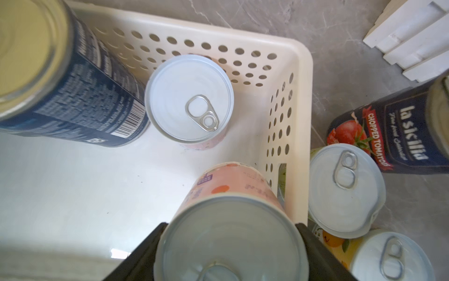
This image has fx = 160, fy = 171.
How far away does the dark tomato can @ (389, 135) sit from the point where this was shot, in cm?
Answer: I'd estimate 13.0 centimeters.
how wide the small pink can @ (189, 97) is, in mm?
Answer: The small pink can @ (189, 97): about 77 millimeters.
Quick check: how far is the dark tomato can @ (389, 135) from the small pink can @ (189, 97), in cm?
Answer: roughly 17.0 centimeters
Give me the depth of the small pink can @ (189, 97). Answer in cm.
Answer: Roughly 13.8 centimeters from the viewpoint.
